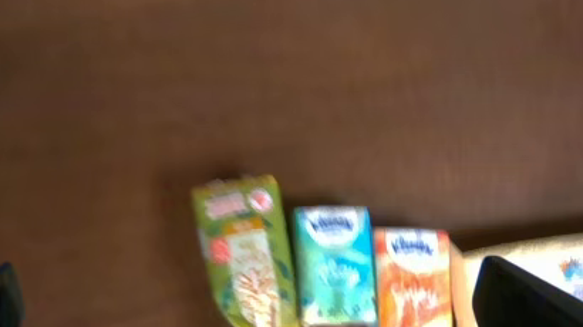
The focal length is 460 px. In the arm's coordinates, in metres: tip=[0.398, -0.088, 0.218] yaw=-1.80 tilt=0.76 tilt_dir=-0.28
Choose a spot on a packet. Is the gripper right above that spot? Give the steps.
Packet: at (236, 205)
Going straight down, the gripper lands at: (233, 272)
Gap right in the picture ≈ 0.002 m
Gap up in the picture ≈ 0.040 m
Picture right, in the arm's axes = (cos(yaw), sin(yaw)) = (cos(-1.80), sin(-1.80)) = (-0.227, -0.974)
Picture up, in the arm's axes = (-sin(yaw), cos(yaw)) = (0.974, -0.227)
Move = gap right * picture right + gap up * picture up = 0.002 * (-0.227, -0.974) + 0.040 * (0.974, -0.227) = (0.039, -0.011) m
Goal = tip + move = (0.398, -0.088) + (0.039, -0.011) = (0.437, -0.099) m
Length of the move = sqrt(0.039^2 + (-0.011)^2) = 0.041 m
Lined up (within 0.02 m)? 0.041 >= 0.02, so no
